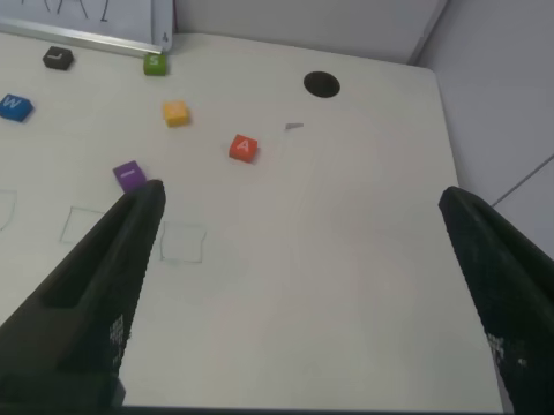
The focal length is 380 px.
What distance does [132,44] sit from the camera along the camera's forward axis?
56.4 cm

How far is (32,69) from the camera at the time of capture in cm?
53.6

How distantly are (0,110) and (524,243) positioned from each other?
0.584m

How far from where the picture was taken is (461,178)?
557 millimetres

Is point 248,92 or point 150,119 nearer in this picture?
point 150,119

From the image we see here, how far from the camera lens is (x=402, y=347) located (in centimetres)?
40.8

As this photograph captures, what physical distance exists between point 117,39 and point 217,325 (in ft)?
1.487

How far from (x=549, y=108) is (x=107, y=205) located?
51.1cm

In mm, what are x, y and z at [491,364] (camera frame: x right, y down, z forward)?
(236, 174, 410)

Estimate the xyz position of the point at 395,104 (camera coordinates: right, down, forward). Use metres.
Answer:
(0.188, -0.164, 0.598)

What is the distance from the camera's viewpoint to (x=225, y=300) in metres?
0.408

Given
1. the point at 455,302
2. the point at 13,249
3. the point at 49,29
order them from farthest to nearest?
the point at 49,29 > the point at 455,302 > the point at 13,249

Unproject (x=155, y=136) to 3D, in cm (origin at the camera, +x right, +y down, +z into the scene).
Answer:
(-16.5, -9.6, 50.6)

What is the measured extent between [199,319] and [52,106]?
0.361 m

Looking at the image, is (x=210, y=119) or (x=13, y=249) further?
(x=210, y=119)

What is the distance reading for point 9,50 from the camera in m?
0.550

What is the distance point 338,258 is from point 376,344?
10.4cm

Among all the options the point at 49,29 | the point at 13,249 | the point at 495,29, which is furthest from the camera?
the point at 49,29

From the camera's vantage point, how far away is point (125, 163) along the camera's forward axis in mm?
479

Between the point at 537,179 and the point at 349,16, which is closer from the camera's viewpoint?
the point at 537,179

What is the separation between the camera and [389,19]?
596 millimetres

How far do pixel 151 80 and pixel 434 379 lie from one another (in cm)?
53.8

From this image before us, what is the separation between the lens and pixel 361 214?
487 mm
